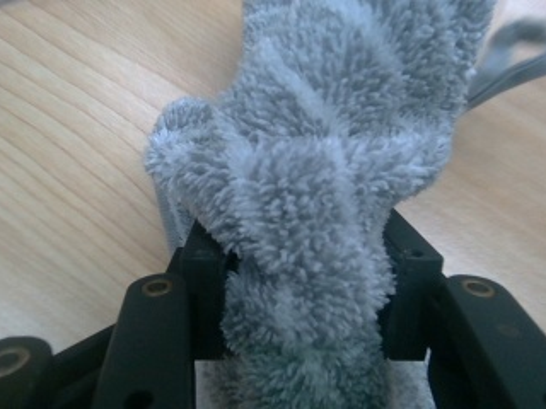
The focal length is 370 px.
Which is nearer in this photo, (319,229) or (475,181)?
(319,229)

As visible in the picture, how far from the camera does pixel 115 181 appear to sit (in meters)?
0.145

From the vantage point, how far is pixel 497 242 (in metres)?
0.148

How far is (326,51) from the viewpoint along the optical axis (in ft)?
0.239

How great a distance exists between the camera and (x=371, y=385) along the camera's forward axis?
3.05 inches

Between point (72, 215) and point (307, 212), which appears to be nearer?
point (307, 212)

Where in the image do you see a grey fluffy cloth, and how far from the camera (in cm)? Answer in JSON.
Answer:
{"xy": [326, 145], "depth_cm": 7.4}

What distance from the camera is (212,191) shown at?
0.247 ft

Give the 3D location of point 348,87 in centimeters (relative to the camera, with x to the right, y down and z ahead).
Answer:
(1.5, -2.3, 7.4)

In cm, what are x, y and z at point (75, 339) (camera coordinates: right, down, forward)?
(-7.1, 4.9, 13.0)

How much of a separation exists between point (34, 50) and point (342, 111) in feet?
0.500

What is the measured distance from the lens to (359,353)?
0.076m

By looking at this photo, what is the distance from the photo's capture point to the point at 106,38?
16.1 centimetres

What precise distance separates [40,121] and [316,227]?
0.136 metres

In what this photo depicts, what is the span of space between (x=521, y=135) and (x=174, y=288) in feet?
0.524

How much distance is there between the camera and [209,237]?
81 millimetres

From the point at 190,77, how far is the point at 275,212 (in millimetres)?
109

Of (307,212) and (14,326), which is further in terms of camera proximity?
(14,326)
